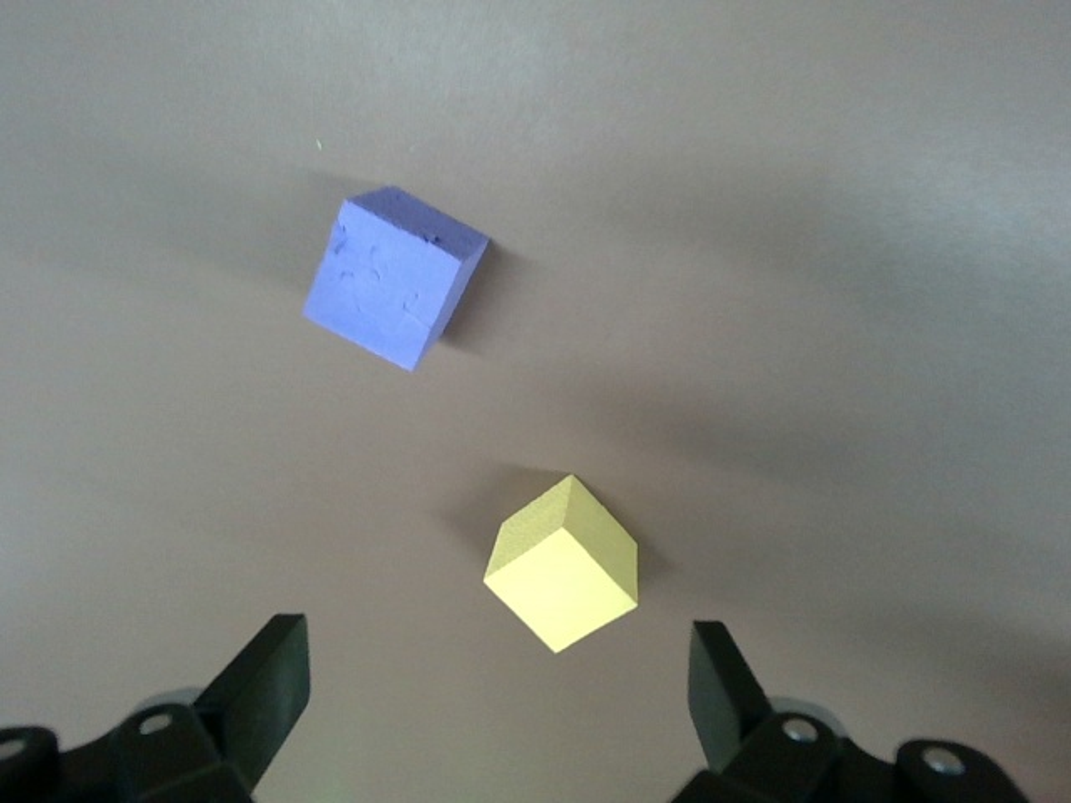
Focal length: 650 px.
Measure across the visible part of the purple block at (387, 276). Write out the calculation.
Real size ≈ 7.9 cm
Edge pixels: (354, 342), (425, 204)
Apparent size = √((425 − 354)² + (342 − 204)²) = 155 px
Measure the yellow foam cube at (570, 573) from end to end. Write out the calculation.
Real size ≈ 8.5 cm
Edge pixels: (515, 514), (613, 619)
Apparent size = √((613 − 515)² + (619 − 514)²) = 144 px
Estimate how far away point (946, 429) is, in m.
0.354
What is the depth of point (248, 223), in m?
0.352
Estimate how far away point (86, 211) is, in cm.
35.9
